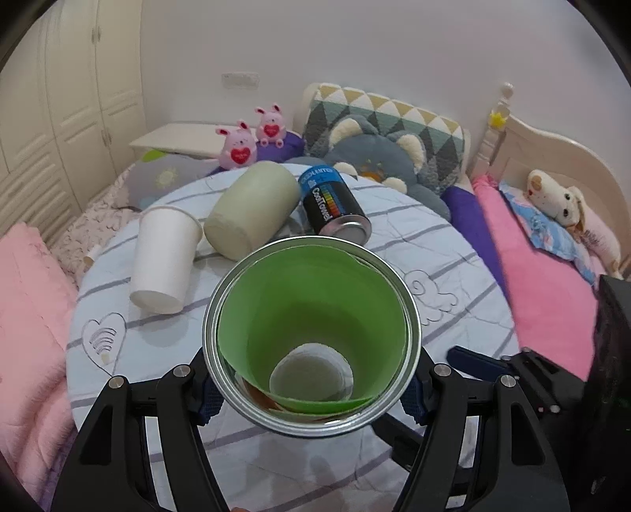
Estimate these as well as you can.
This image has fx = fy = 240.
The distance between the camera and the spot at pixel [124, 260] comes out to 23 cm.
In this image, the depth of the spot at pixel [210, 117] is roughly 124 cm.
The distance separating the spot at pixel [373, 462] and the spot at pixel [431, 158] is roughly 97 cm.
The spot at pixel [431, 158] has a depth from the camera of 81 cm.
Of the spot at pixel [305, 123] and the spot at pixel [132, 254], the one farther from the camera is the spot at pixel [305, 123].
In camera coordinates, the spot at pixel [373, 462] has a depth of 13 cm.
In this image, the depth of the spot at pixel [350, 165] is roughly 80 cm.
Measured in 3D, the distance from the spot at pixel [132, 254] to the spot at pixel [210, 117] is 140 cm.
